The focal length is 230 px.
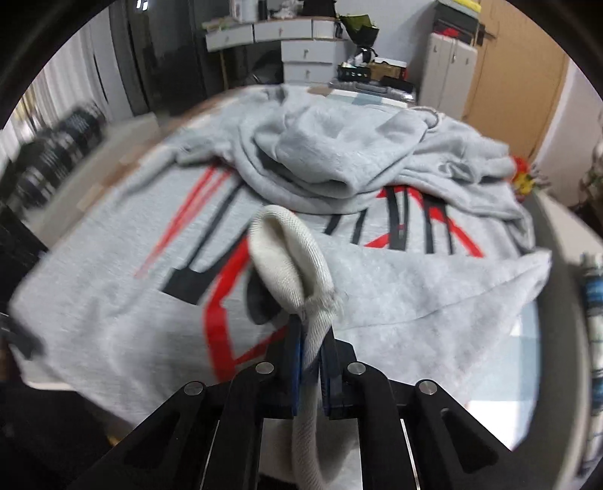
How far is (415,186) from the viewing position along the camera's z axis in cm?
22.2

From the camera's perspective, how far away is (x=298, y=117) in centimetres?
17.9

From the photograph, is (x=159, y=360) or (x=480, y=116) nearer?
(x=159, y=360)

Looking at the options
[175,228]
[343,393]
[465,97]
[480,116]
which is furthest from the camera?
[480,116]

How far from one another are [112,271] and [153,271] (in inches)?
2.36

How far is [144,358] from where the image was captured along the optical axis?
0.433ft

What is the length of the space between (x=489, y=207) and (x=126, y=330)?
389 mm

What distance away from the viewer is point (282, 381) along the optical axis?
0.07 meters

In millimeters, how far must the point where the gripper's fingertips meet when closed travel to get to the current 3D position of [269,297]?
47

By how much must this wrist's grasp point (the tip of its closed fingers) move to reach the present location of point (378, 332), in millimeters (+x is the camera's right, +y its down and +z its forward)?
(43, 9, 9)

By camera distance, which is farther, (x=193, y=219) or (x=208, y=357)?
(x=193, y=219)

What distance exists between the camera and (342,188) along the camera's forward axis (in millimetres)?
181

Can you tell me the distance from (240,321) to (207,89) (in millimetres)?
1878

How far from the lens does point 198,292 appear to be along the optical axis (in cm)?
16.5

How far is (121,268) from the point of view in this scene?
176mm

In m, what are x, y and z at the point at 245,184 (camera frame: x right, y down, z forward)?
(-0.068, -0.083, 0.236)

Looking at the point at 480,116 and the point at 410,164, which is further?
the point at 480,116

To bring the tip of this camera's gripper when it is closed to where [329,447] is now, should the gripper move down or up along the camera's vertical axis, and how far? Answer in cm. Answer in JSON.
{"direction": "down", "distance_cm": 6.7}

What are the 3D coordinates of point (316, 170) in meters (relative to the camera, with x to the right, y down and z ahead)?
(0.006, -0.070, 0.172)

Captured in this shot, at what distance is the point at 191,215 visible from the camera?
8.37 inches

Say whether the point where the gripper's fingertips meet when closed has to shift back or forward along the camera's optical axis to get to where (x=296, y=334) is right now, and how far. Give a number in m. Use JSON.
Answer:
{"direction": "back", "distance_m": 0.031}

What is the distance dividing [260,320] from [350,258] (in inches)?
3.07

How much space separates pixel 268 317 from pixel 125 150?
0.44 meters

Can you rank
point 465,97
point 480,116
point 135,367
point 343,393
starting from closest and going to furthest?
1. point 343,393
2. point 135,367
3. point 465,97
4. point 480,116

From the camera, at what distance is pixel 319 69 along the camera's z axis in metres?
1.01

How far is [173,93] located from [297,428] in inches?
86.44

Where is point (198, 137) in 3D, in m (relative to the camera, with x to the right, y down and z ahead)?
(-0.152, -0.169, 0.260)
